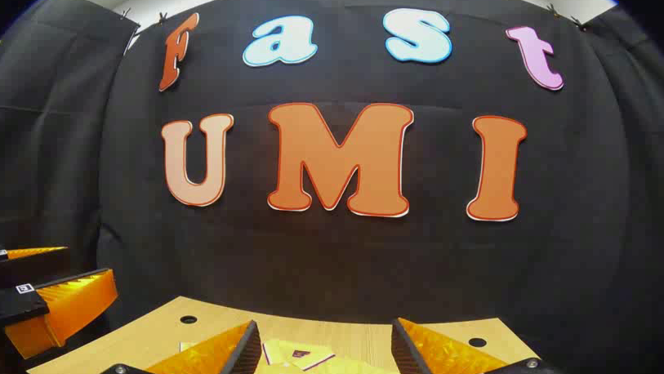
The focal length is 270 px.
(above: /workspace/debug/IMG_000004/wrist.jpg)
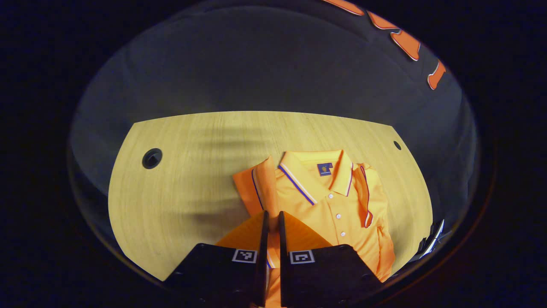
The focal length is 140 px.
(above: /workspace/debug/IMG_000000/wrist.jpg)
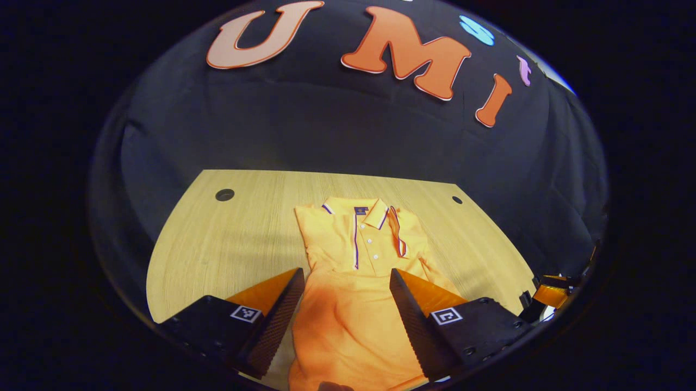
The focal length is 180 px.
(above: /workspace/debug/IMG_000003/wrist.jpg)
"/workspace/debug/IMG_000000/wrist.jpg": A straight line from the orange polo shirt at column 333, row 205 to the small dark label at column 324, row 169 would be 0.08 m long.
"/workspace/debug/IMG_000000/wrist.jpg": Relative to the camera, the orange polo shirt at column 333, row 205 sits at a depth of 0.22 m.
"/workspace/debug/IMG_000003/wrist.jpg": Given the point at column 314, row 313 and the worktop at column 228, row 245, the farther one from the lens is the worktop at column 228, row 245.
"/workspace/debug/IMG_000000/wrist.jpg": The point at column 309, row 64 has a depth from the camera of 0.22 m.
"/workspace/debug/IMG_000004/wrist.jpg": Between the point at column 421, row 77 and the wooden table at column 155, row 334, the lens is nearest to the wooden table at column 155, row 334.
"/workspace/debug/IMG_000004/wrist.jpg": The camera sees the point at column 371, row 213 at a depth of 0.62 m.
